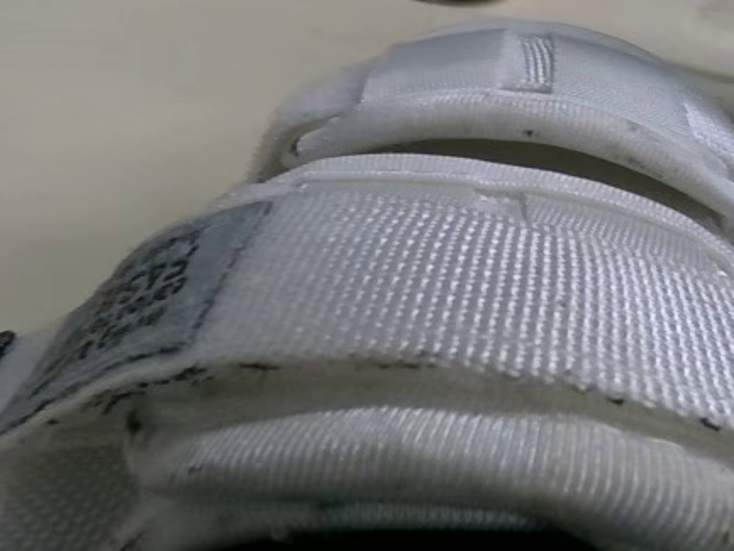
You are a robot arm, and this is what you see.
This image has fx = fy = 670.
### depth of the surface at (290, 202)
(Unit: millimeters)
Roughly 68 mm from the viewpoint.

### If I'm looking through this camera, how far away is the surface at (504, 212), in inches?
2.5 in, roughly.

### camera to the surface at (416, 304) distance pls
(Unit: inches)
Looks like 2.2 in.

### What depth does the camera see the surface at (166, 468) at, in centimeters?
It's roughly 6.3 cm from the lens.

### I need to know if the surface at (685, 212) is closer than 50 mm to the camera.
no

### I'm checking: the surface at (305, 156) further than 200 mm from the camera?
no

